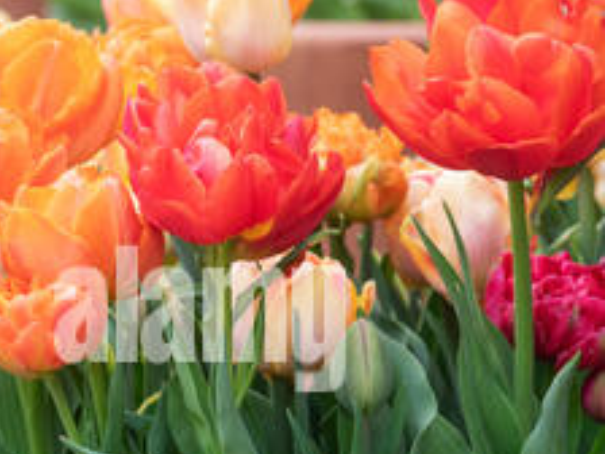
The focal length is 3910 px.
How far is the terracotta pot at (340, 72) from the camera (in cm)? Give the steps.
Edges: (293, 41), (423, 41)
Physical size ~ 14.4 cm
Size in the image = 423 - 293 = 130 px
Distance = focal length * physical size / size in the image = 3910 * 14.4 / 130 = 433.1 cm
